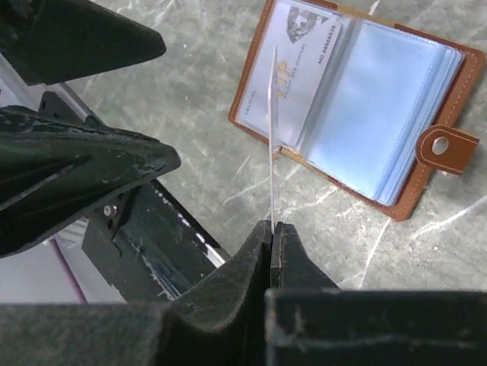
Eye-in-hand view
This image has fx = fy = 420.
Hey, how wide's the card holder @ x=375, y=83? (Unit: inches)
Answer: 3.9 inches
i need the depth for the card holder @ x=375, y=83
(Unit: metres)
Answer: 0.248 metres
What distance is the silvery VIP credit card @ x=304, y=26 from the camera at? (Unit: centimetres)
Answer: 27.8 centimetres
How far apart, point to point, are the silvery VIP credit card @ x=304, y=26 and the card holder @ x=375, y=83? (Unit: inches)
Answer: 2.7 inches
